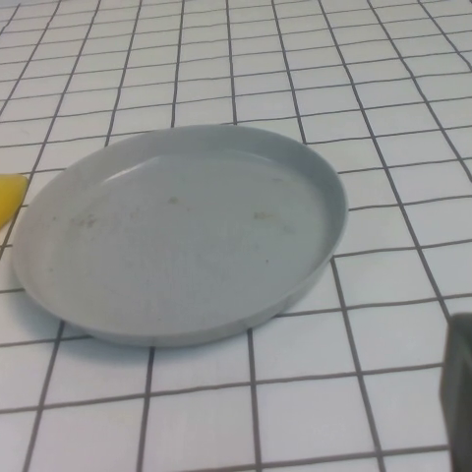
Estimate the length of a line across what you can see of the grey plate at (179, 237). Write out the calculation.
Physical size ≈ 18.9 cm
Opposite edges: (12, 263), (347, 210)
Size in pixels = sqrt((347 - 12)^2 + (263 - 210)^2) = 339 px
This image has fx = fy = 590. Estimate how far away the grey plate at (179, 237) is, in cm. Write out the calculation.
Distance from the camera = focal length * physical size / size in pixels = 590 * 18.9 / 339 = 32.9 cm
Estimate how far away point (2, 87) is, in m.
0.53
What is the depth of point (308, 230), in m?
0.35
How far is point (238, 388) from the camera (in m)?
0.28
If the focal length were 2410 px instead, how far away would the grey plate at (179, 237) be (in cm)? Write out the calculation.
Distance from the camera = focal length * physical size / size in pixels = 2410 * 18.9 / 339 = 134.4 cm
